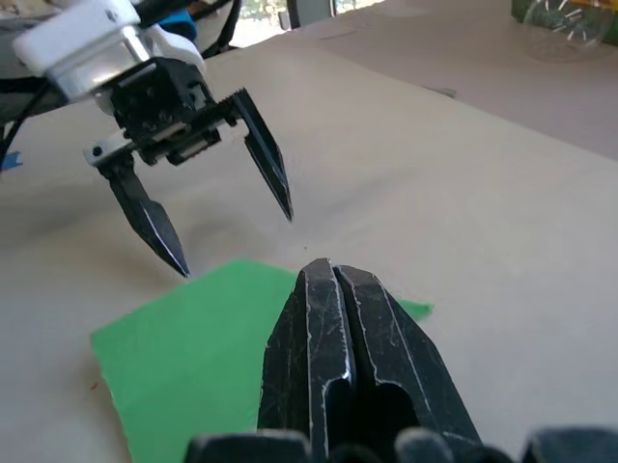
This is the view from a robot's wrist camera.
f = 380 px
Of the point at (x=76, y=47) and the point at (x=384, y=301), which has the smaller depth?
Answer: point at (x=384, y=301)
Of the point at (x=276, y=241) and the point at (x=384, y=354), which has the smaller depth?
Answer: point at (x=384, y=354)
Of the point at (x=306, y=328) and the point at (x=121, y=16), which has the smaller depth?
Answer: point at (x=306, y=328)
